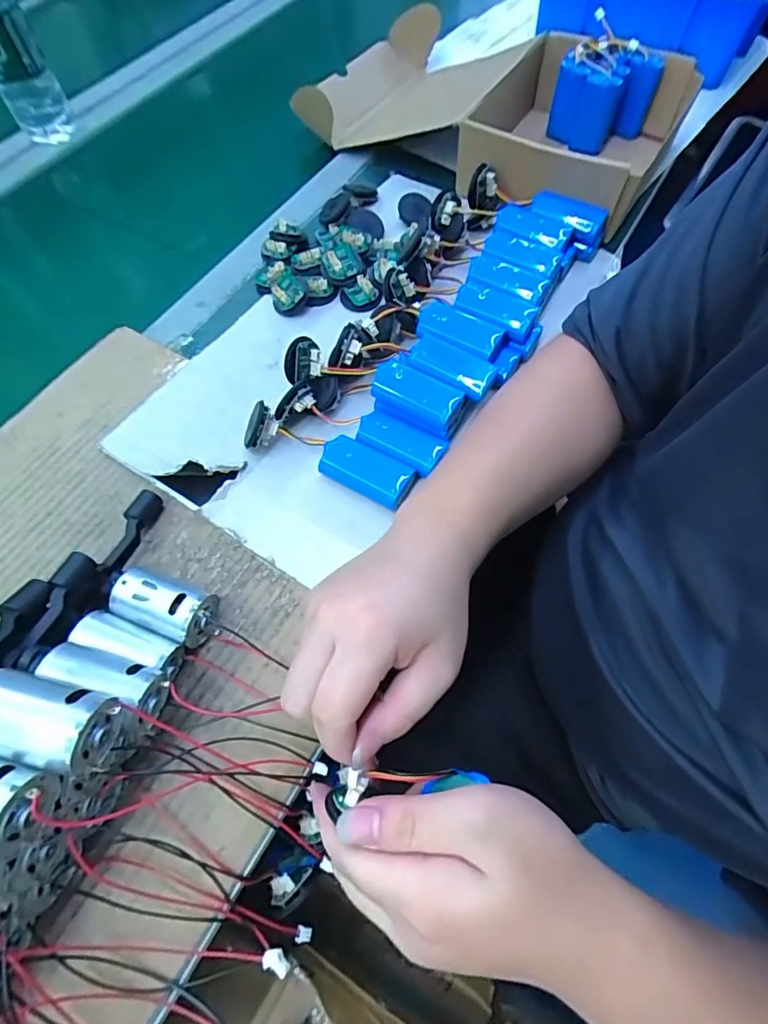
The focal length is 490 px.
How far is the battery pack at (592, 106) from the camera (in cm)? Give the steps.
Endpoints: (600, 54), (570, 150)
Physical size ≈ 11.2 cm
Size in pixels = √((600 − 570)² + (150 − 54)²) = 101 px
Distance from the camera = focal length × physical size ÷ size in pixels = 490 × 11.2 ÷ 101 = 54.3 cm
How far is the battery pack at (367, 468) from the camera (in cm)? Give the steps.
Endpoints: (323, 448), (409, 491)
Physical size ≈ 7.2 cm
Size in pixels = √((409 − 323)² + (491 − 448)²) = 96 px
Distance from the camera = focal length × physical size ÷ size in pixels = 490 × 7.2 ÷ 96 = 36.8 cm
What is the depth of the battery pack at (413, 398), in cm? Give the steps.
Endpoints: (374, 376), (461, 418)
Physical size ≈ 7.6 cm
Size in pixels = √((461 − 374)² + (418 − 376)²) = 97 px
Distance from the camera = focal length × physical size ÷ size in pixels = 490 × 7.6 ÷ 97 = 38.4 cm
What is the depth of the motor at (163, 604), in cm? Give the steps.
Endpoints: (110, 588), (216, 627)
Physical size ≈ 7.3 cm
Size in pixels = √((216 − 110)² + (627 − 588)²) = 113 px
Distance from the camera = focal length × physical size ÷ size in pixels = 490 × 7.3 ÷ 113 = 31.7 cm
